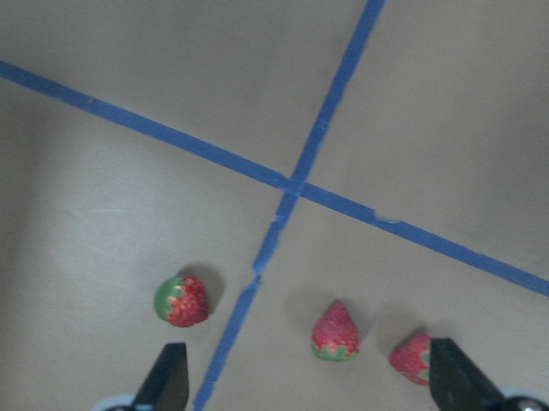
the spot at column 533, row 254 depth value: 25.5 cm
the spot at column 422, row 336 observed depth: 25.4 cm
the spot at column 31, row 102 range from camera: 24.8 cm
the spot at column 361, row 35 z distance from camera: 23.5 cm
